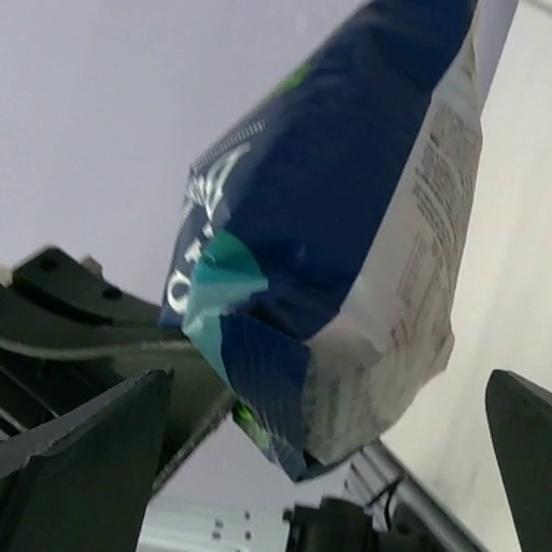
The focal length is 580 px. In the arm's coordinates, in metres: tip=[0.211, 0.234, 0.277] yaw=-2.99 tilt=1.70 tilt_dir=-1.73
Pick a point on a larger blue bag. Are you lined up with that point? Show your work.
Larger blue bag: at (311, 286)
Going straight down, the gripper lands: right of the image
Error right in the image ≈ 0.038 m (measured in the arm's xy plane; from this camera angle, the point appears left of the landing spot)
Error up in the image ≈ -0.023 m
Image right, in the arm's axes = (cos(yaw), sin(yaw)) = (cos(-2.99), sin(-2.99)) = (-0.989, -0.151)
Image up, in the arm's axes = (-sin(yaw), cos(yaw)) = (0.151, -0.989)
Move = error right × image right + error up × image up = 0.038 × (-0.989, -0.151) + (-0.023) × (0.151, -0.989) = (-0.041, 0.017) m
Target = tip + move = (0.211, 0.234) + (-0.041, 0.017) = (0.170, 0.251) m
Length of the move = √((-0.041)² + 0.017²) = 0.044 m
Lined up (within 0.02 m)? 0.044 ≥ 0.02, so no
